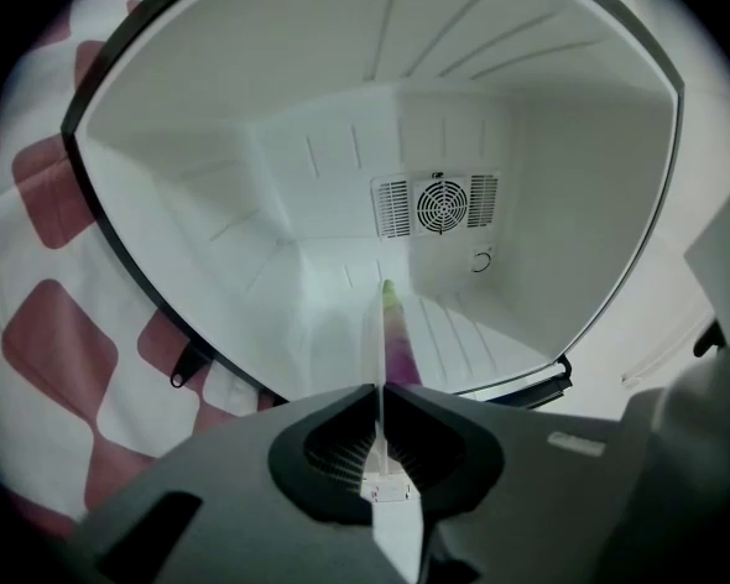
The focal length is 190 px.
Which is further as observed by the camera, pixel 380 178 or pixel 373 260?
pixel 373 260

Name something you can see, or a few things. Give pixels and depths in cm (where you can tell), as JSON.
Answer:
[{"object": "fridge floor", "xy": [318, 304], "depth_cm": 35.1}, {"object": "eggplant", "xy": [400, 342]}, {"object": "plate", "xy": [376, 347]}, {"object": "fan vent", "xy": [439, 207], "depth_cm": 26.3}]

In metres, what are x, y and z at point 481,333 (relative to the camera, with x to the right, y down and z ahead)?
(0.201, 0.071, 0.283)

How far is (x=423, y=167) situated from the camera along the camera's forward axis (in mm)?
228

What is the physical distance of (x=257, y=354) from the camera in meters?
0.187

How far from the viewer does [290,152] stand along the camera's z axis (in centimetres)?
21.1

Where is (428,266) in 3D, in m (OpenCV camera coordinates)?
(0.121, -0.049, 0.342)

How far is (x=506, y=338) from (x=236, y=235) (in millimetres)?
414

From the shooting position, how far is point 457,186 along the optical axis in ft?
0.795

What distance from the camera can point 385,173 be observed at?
23.6cm

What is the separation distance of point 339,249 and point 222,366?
0.244 metres

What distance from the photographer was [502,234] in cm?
28.8

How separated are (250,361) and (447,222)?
33.6 cm

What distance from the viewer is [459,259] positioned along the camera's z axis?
32.9 centimetres

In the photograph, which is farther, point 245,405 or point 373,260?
point 373,260

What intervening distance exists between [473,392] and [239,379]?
324 millimetres

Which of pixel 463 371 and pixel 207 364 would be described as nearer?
pixel 207 364

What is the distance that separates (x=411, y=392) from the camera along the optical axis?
86 millimetres
